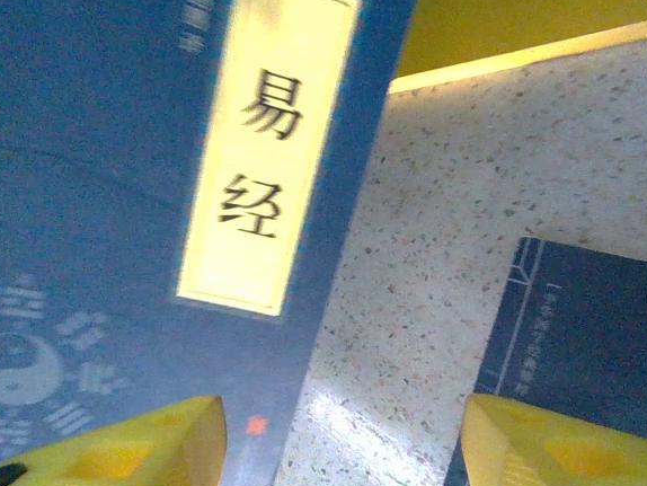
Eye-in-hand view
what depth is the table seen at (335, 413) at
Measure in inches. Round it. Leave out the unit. 9
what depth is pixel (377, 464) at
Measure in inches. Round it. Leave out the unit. 8
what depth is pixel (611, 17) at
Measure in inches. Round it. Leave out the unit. 7
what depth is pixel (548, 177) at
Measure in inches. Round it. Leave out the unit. 7
